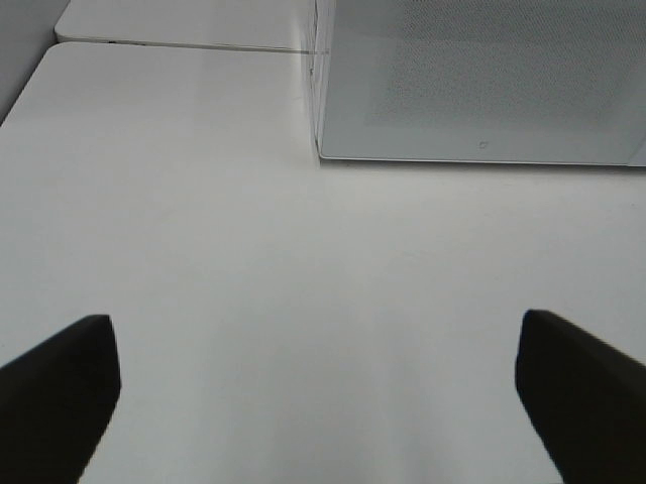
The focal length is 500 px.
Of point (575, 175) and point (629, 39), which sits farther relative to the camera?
point (575, 175)

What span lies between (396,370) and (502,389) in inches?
2.95

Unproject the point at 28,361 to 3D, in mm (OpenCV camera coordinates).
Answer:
(-55, 26, 94)

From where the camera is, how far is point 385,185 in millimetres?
491

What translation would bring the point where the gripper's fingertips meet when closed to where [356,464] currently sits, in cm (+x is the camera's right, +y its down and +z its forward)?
(2.2, 12.1, 19.3)

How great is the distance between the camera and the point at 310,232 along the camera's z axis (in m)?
0.446

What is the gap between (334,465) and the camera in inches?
12.30

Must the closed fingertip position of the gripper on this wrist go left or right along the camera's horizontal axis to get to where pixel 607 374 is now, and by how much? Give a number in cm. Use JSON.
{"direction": "right", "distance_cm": 5.1}

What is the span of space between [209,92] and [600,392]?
0.558m

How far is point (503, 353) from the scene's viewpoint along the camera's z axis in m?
0.374

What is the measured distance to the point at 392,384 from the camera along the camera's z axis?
0.352 meters

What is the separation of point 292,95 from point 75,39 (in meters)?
0.309

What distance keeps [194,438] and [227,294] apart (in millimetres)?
109

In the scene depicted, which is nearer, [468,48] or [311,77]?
[468,48]

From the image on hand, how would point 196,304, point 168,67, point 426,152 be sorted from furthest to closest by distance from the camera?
point 168,67, point 426,152, point 196,304

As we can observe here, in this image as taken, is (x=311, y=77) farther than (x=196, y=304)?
Yes

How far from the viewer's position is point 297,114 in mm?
568

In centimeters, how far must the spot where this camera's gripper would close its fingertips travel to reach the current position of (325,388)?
24.1

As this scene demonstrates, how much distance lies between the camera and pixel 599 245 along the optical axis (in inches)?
17.85

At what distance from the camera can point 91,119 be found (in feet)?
1.766

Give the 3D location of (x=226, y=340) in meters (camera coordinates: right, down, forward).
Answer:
(-0.069, 0.088, 0.366)

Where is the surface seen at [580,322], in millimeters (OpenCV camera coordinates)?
(205, 81, 397)

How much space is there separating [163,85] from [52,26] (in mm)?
212

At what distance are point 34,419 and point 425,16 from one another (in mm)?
380

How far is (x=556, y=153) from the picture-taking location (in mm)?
499

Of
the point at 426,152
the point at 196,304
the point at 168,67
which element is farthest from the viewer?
the point at 168,67

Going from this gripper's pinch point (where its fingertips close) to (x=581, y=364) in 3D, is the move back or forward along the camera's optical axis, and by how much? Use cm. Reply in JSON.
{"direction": "back", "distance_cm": 2.4}
